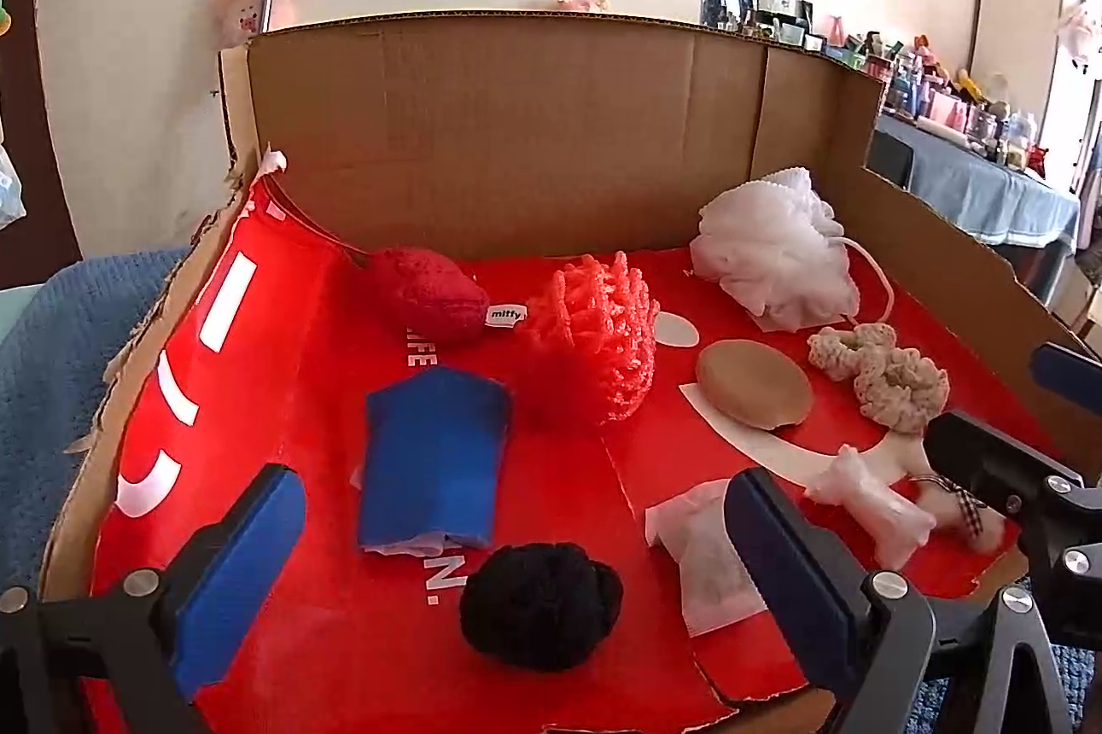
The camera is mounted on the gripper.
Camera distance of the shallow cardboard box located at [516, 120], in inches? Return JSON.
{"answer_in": 9.9}

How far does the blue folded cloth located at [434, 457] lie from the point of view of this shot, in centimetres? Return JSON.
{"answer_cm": 15.8}

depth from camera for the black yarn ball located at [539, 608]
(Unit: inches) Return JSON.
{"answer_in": 4.2}

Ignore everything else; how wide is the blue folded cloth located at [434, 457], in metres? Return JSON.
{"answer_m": 0.043}

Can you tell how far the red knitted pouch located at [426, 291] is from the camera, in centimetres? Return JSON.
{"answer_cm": 21.7}

